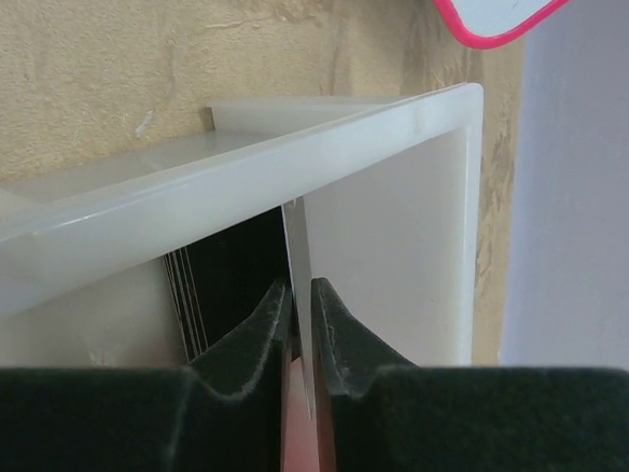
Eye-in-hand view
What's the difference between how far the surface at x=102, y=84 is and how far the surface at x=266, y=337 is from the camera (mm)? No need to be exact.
37

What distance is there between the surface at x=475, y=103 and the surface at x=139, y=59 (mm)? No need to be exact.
97

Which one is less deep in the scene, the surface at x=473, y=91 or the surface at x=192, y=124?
surface at x=473, y=91

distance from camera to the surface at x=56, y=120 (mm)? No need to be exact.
122

